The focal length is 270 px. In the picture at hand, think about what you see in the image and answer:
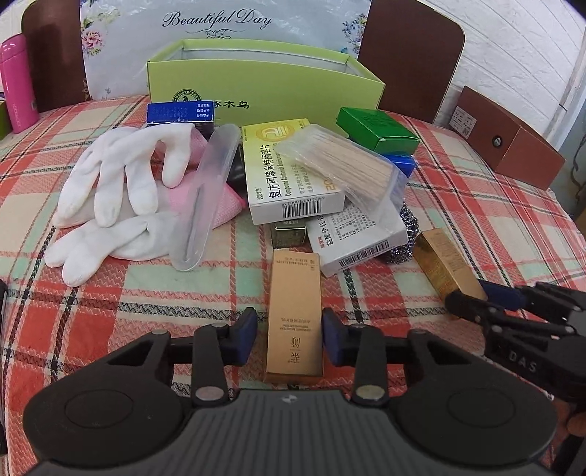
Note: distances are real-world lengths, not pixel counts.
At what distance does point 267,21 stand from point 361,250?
15.43 inches

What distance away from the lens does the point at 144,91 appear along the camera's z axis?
1.225 feet

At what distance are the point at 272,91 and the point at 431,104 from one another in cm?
38.1

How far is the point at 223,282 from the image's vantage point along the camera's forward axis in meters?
0.180

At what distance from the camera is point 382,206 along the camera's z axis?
176 mm

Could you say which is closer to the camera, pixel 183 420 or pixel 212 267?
pixel 183 420

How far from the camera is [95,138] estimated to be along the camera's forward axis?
263 millimetres

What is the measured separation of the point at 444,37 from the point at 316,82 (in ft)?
1.121

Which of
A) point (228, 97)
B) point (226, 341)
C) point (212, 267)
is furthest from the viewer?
point (228, 97)

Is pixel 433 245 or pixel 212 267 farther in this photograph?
pixel 433 245

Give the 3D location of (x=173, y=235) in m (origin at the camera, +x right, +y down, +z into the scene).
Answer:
(-0.084, -0.009, 0.186)

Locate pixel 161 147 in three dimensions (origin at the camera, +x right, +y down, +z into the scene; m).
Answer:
(-0.107, -0.084, 0.200)

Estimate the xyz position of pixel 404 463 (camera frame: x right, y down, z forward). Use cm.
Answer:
(2.2, 4.0, 3.5)

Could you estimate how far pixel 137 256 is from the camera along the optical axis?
0.173 meters

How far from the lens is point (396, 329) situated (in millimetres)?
179

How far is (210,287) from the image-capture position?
17.6cm

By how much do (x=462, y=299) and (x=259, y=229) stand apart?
169mm

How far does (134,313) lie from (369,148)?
225mm

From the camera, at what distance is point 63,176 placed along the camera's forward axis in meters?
0.216

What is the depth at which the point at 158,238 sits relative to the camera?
178 mm

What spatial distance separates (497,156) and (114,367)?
581 mm

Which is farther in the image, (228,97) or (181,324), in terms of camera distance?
(228,97)

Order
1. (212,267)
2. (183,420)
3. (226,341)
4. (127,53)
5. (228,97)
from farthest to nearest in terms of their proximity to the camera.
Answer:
(127,53), (228,97), (212,267), (226,341), (183,420)
